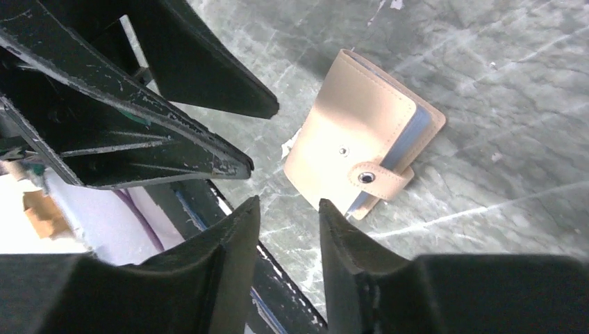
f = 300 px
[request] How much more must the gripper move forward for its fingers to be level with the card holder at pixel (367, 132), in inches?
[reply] 2.1 in.
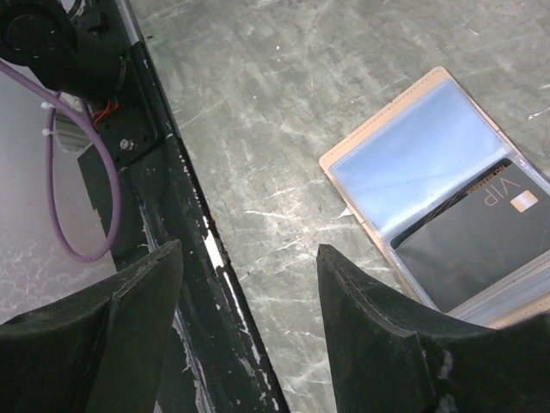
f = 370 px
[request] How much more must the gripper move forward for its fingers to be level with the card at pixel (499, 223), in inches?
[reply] 1.9 in.
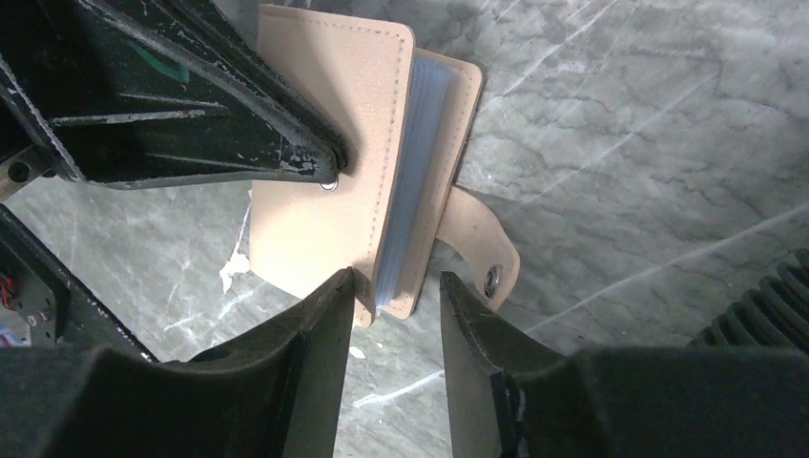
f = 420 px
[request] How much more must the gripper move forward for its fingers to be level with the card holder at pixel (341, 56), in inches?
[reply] 1.5 in.
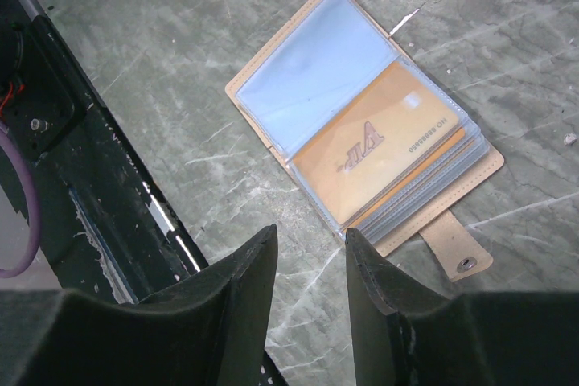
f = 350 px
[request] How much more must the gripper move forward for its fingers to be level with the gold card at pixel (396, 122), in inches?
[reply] 2.8 in.
